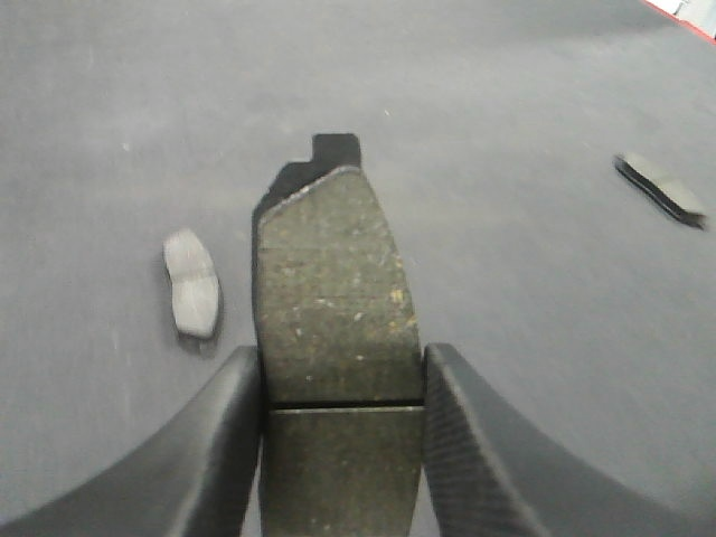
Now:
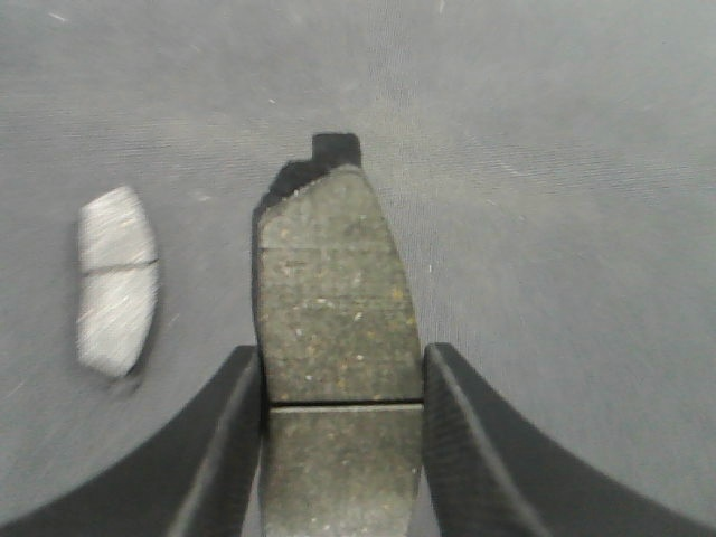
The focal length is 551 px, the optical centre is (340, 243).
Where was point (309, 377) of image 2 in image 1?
moved
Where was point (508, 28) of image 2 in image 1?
[439, 125]
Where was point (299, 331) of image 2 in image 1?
moved
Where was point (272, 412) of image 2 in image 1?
moved
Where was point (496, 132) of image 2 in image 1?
[444, 182]
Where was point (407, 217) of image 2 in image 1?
[391, 235]
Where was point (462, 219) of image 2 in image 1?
[431, 233]
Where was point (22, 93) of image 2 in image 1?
[114, 189]
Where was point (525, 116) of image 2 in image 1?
[463, 171]
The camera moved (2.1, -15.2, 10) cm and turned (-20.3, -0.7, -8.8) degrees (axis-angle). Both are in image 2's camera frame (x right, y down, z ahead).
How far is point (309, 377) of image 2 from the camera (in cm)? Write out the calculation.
Match in image 1: it moved, so can't triangulate
Estimated depth ≈ 12.7 cm
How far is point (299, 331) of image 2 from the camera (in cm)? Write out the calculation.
Match in image 1: it moved, so can't triangulate
Estimated depth ≈ 12.7 cm
